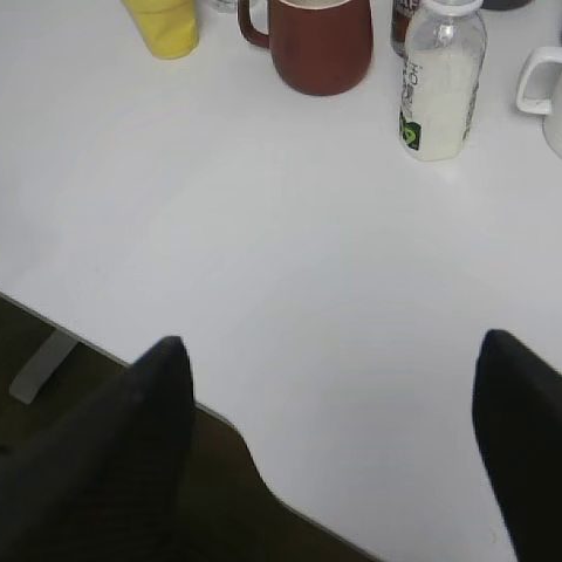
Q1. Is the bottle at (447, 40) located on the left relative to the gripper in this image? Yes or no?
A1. no

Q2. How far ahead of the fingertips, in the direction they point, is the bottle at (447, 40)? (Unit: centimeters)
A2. 30.4

